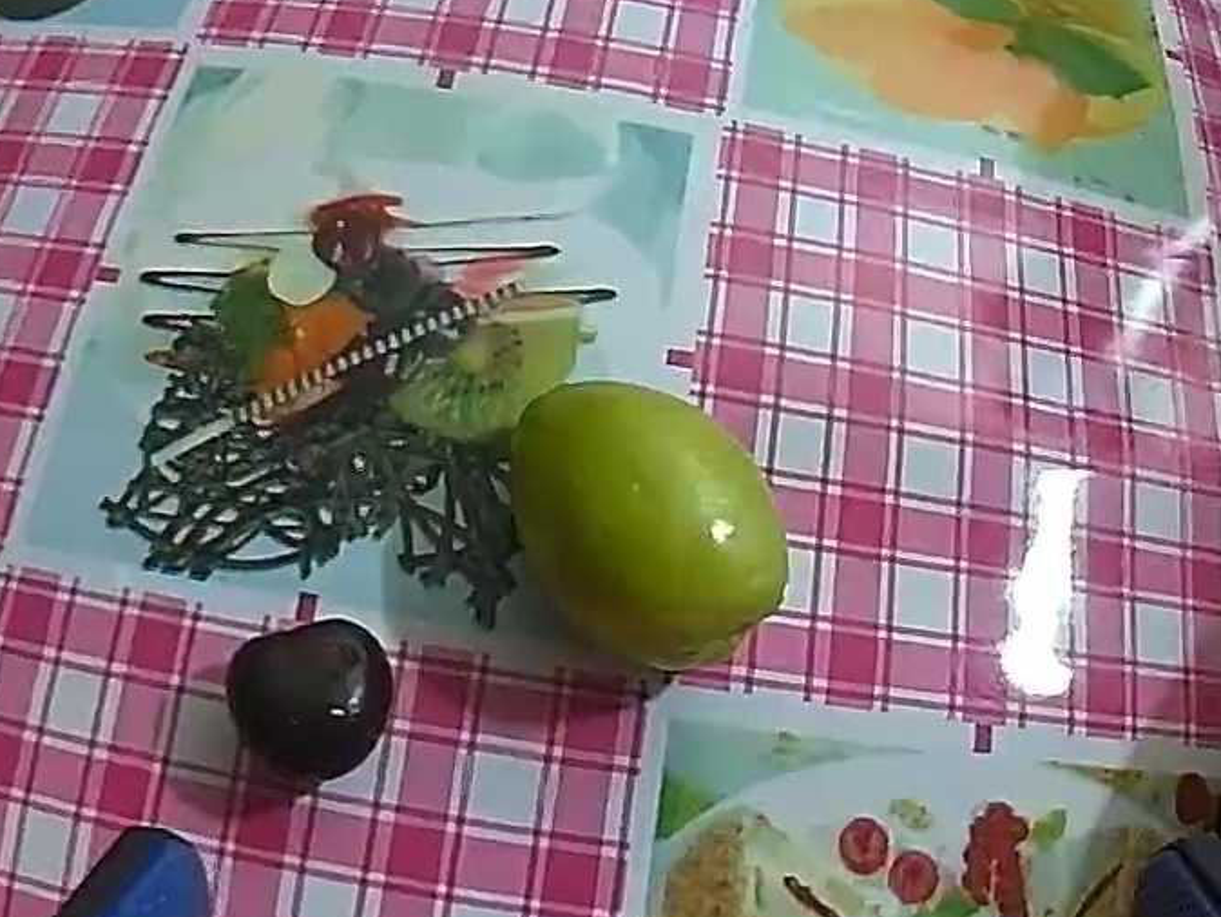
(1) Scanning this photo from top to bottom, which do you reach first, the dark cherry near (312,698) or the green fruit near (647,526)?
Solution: the green fruit
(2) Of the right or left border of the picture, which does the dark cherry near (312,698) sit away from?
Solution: right
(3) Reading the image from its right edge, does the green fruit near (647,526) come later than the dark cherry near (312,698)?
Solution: no
